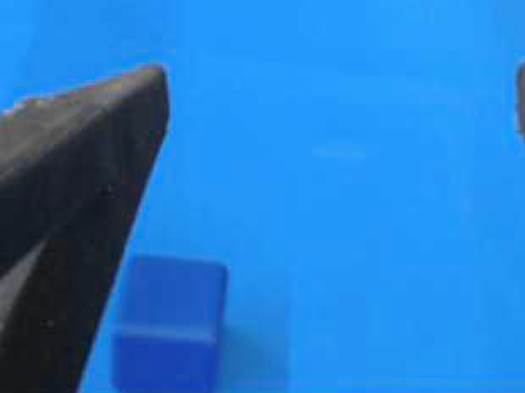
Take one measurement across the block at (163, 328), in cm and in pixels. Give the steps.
Actual span: about 3.7 cm
Edges: (118, 325), (221, 334)
Apparent span = sqrt((221 - 118)^2 + (334 - 325)^2) = 103 px
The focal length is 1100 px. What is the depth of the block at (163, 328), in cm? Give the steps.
Distance from the camera = focal length * actual span / apparent span = 1100 * 3.7 / 103 = 39.5 cm
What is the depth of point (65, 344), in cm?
12.0
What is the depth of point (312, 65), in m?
0.607
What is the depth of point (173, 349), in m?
0.402
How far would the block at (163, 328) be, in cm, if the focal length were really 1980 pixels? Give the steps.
Distance from the camera = focal length * actual span / apparent span = 1980 * 3.7 / 103 = 71.1 cm
